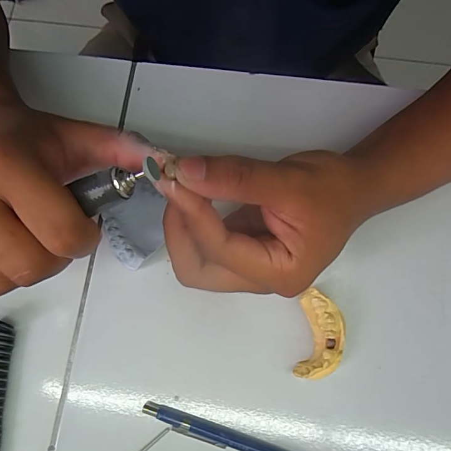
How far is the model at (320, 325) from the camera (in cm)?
23.9
